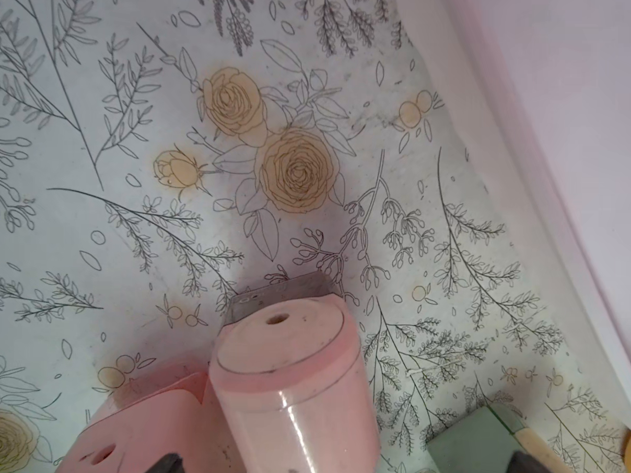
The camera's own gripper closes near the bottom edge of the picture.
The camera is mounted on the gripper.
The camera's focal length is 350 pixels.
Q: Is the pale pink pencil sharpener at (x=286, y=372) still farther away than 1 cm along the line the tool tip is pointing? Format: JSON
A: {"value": true}
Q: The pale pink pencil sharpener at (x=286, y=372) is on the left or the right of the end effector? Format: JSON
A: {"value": "left"}
